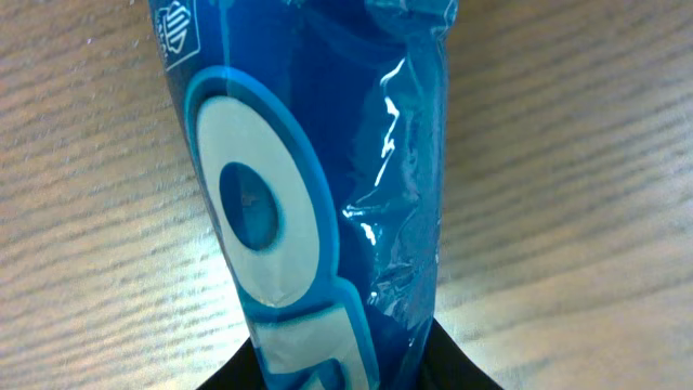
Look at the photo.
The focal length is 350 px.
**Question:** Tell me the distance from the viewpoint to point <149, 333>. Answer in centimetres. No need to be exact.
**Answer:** Approximately 11 cm.

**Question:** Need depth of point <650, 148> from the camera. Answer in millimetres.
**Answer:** Approximately 91 mm.

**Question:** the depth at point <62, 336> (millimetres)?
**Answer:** Approximately 107 mm.

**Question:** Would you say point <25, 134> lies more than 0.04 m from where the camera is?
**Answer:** Yes.

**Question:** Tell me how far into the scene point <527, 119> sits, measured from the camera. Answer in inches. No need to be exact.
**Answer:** Approximately 3 in.

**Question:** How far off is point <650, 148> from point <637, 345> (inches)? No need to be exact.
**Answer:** Approximately 3 in.

